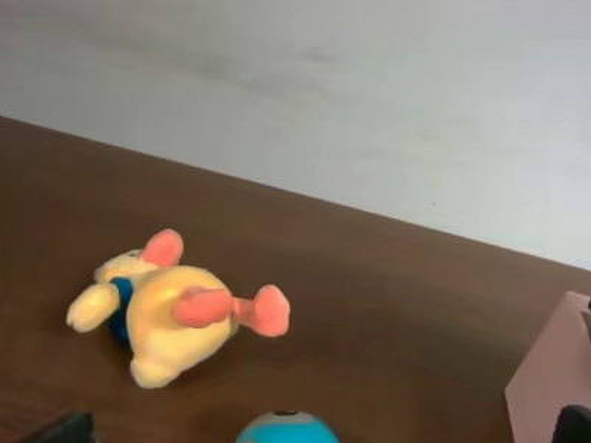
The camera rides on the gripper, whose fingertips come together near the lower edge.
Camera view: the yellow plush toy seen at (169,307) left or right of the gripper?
Left!
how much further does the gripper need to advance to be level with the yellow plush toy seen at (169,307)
Close to 167 millimetres.
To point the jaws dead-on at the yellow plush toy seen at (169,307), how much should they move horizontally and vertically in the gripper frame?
Move the gripper 95 millimetres to the left and 72 millimetres down.
